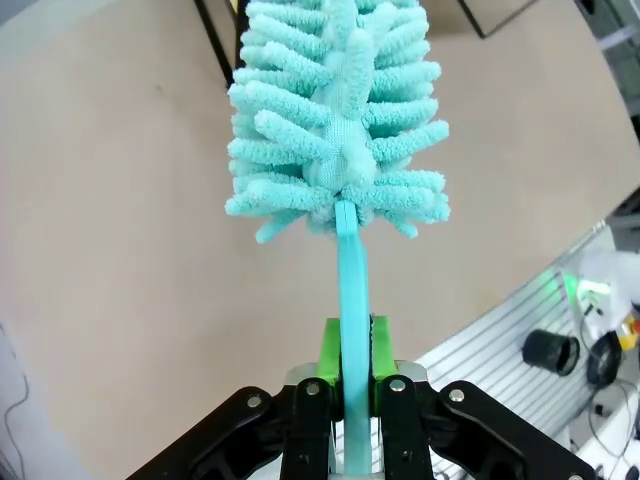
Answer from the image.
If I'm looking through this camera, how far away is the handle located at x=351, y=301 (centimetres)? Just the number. 11.4
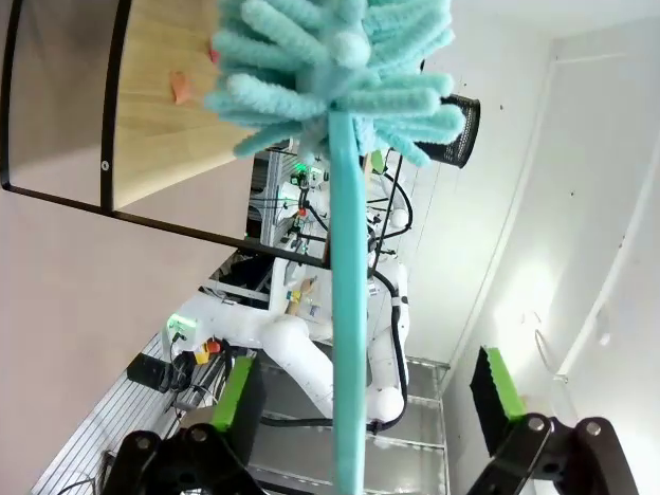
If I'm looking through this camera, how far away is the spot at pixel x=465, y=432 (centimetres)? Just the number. 338.2
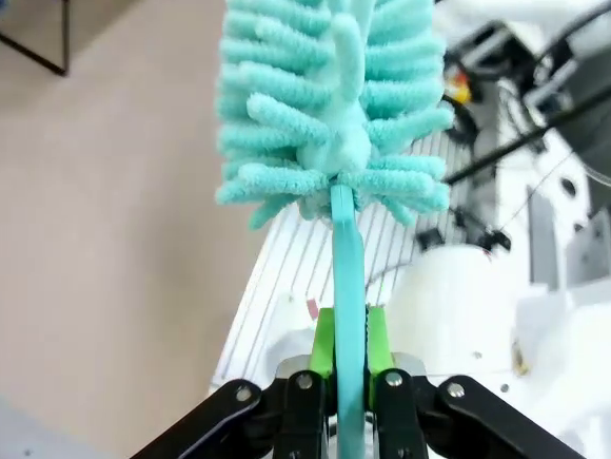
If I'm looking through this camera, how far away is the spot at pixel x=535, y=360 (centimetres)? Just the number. 58.0
